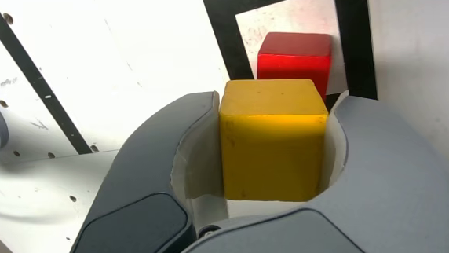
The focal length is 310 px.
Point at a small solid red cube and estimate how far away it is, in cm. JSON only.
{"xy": [289, 56], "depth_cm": 16.3}
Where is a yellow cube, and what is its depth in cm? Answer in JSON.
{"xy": [273, 119], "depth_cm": 10.6}
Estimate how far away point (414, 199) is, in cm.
6.3
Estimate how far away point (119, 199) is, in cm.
7.5
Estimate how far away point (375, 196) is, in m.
0.064
